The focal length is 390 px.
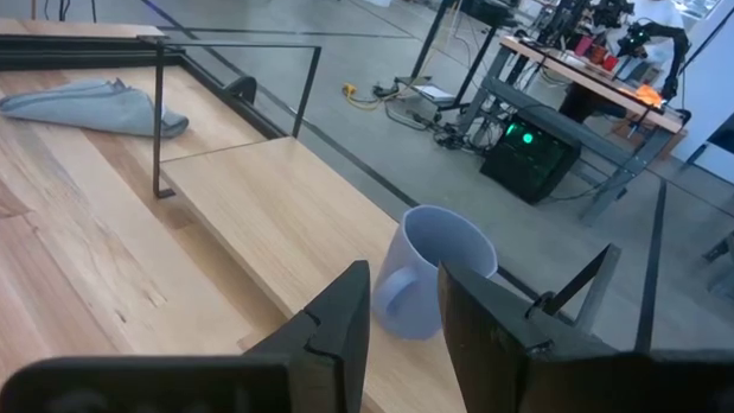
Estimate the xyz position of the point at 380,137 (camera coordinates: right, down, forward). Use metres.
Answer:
(0.093, -0.493, 2.748)

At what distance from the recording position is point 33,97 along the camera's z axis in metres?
0.470

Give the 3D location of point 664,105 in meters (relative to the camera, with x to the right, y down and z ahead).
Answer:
(1.854, -0.632, 2.373)

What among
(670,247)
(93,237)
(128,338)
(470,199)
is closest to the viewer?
(128,338)

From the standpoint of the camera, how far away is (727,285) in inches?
102.58

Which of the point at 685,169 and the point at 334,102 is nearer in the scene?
the point at 334,102

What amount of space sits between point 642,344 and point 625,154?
127.3 centimetres

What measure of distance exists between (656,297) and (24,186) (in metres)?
2.913

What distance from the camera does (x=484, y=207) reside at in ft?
8.118

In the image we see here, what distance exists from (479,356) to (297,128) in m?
0.518

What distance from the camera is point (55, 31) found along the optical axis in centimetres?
64.3

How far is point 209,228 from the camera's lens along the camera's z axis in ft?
1.264

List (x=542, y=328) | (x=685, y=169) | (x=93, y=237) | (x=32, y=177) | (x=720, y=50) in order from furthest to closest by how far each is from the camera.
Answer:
(x=685, y=169) → (x=720, y=50) → (x=32, y=177) → (x=93, y=237) → (x=542, y=328)

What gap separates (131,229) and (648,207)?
4.139 m

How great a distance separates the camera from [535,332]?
0.064 m

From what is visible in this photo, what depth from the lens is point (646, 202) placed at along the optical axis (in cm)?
352.3

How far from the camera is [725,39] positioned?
3.926 metres

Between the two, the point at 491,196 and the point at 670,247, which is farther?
the point at 670,247

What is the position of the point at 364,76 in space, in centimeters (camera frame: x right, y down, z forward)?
(-2.1, -121.0, 359.0)

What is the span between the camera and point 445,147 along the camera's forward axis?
117.05 inches

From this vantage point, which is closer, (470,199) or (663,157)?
(470,199)

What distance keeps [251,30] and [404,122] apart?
69.01 inches

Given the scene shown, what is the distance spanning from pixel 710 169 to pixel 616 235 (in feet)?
10.499
